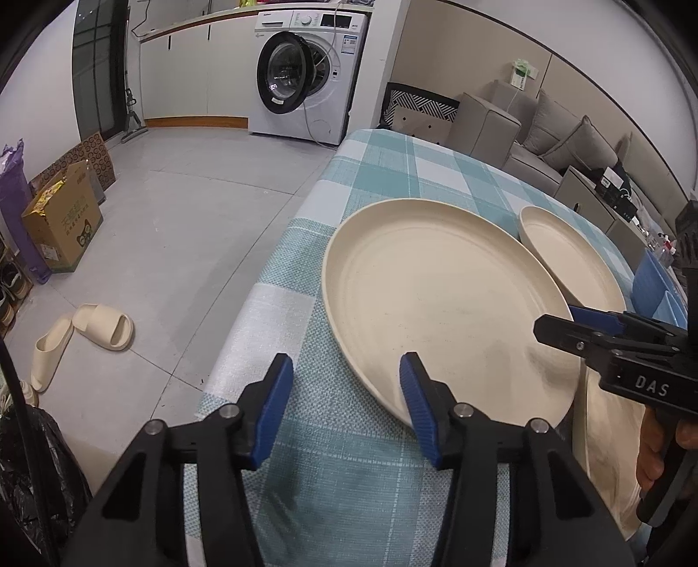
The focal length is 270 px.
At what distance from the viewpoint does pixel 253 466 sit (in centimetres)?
6.2

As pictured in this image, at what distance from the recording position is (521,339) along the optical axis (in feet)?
0.543

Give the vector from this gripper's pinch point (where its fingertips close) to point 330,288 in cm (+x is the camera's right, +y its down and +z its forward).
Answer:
(-0.9, -3.5, 1.4)

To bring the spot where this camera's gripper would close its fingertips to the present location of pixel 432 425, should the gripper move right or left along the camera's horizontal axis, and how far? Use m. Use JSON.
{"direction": "right", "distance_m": 0.026}

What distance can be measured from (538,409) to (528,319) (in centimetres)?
7.9

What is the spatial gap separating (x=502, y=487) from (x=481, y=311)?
4.82 inches

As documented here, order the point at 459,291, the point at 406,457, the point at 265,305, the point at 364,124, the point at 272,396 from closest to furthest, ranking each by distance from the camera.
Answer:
1. the point at 272,396
2. the point at 406,457
3. the point at 265,305
4. the point at 459,291
5. the point at 364,124

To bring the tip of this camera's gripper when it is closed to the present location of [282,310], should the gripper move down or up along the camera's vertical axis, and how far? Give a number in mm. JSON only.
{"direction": "up", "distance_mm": 23}

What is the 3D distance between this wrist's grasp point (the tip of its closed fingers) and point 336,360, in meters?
0.010

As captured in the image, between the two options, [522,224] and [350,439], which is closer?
[350,439]

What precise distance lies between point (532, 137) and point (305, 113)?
1421 millimetres

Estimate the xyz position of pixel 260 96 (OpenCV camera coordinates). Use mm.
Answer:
(-482, -1077, 1150)

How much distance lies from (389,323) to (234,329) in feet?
0.295

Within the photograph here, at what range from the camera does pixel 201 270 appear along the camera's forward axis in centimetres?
72.0

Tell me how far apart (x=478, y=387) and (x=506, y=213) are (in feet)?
0.858

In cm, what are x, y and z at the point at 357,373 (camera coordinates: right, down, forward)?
(0.4, 3.5, 10.9)

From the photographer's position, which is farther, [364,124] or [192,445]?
[364,124]

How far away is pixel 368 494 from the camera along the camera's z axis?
9.6cm

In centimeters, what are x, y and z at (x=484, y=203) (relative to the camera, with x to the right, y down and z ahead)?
(17.9, -11.2, 30.3)

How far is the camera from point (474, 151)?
104.1 cm

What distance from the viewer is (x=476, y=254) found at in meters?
0.213

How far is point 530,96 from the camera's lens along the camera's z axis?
3.645 ft

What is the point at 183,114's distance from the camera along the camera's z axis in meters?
1.422

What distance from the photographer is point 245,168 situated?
1138 mm

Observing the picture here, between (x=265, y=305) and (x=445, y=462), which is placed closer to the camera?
(x=445, y=462)

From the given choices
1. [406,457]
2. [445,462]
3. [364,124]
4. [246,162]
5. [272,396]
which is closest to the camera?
[445,462]
